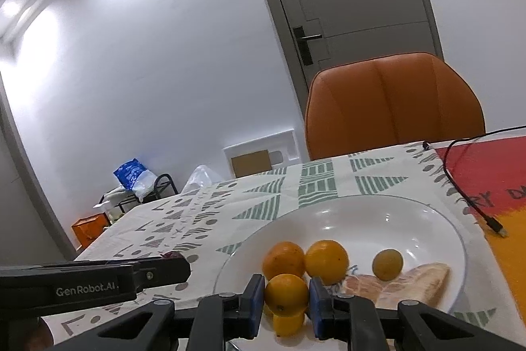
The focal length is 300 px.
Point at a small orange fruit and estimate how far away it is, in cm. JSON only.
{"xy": [285, 292], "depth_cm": 11.9}
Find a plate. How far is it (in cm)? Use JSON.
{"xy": [368, 225], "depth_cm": 29.6}
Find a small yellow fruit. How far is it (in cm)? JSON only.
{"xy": [285, 326], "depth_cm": 21.1}
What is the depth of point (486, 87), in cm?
102.2
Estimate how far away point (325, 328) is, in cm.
9.2
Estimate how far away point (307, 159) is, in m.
1.793
